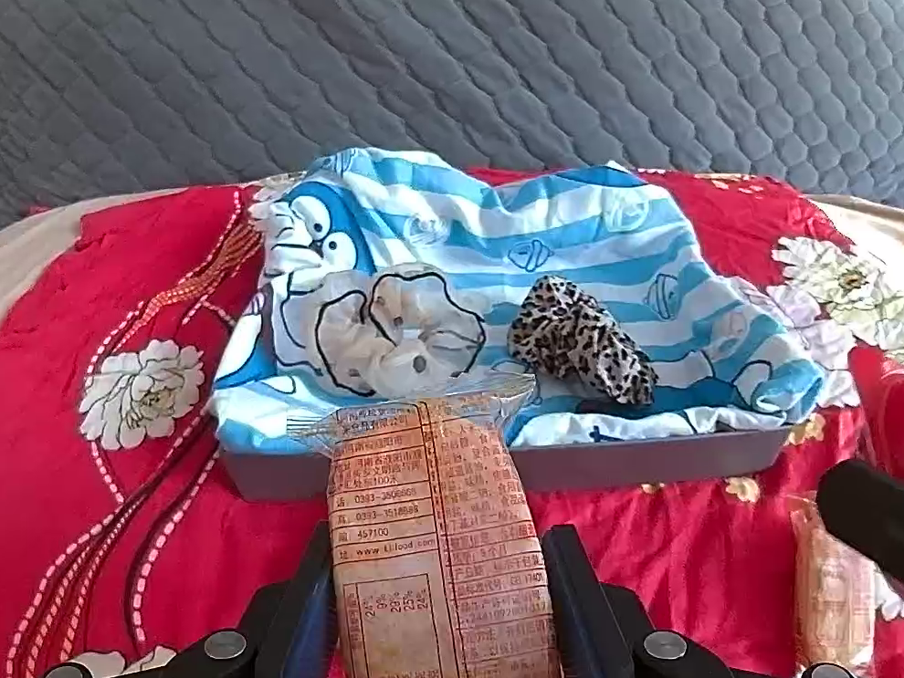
Suppose the fuzzy leopard-print scrunchie at (583, 339) is rotated so it points at the long snack packet at (441, 605). Does it then point left or right in the camera's view?
left
After releasing the fuzzy leopard-print scrunchie at (583, 339), which way in the camera image should the wrist move to get to the long snack packet at (441, 605), right or left?
left
